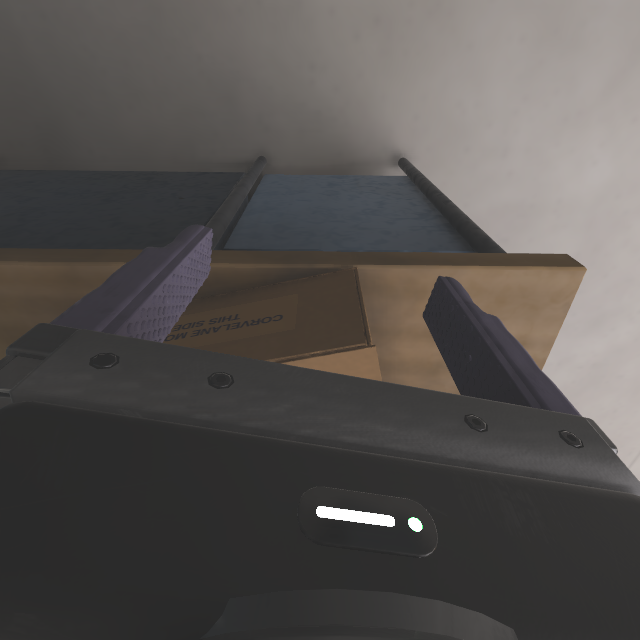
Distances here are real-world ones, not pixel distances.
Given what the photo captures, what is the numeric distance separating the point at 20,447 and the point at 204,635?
33mm

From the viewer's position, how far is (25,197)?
75.1 cm

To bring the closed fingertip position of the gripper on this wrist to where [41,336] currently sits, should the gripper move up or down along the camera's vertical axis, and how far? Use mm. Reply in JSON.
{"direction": "down", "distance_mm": 26}

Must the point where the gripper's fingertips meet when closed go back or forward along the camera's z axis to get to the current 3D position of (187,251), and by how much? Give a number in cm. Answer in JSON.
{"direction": "back", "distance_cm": 4.1}

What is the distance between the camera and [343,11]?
2.858 feet

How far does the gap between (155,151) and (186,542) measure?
1197 mm

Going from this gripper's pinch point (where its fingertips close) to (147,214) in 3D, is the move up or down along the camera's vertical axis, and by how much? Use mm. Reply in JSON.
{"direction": "up", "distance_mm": 168}

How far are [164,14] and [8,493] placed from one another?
1.161 m

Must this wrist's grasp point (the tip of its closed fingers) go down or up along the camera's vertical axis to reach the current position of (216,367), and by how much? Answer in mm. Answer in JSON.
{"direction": "down", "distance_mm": 32}

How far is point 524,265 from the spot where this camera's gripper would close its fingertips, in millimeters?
291

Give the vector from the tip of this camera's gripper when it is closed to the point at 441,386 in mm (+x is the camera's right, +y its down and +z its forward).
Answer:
(152, 107, 285)

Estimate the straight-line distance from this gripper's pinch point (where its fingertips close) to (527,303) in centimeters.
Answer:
31.3

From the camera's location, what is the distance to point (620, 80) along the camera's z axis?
3.106 feet

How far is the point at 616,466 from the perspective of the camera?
0.071 meters

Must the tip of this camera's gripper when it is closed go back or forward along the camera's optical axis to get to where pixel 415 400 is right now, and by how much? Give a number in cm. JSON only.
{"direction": "back", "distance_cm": 10.9}

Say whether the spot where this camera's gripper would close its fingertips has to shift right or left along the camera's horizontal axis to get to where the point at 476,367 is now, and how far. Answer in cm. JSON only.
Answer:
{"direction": "right", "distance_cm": 5.5}

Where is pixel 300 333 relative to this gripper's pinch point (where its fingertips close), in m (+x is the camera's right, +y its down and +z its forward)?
(-0.018, 0.034, 0.115)

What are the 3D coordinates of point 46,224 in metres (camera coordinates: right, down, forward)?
(-0.457, -0.159, 0.618)

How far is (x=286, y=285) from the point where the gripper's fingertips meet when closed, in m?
0.196

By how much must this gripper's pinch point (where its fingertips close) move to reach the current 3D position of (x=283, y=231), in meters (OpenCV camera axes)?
(-0.061, -0.121, 0.418)
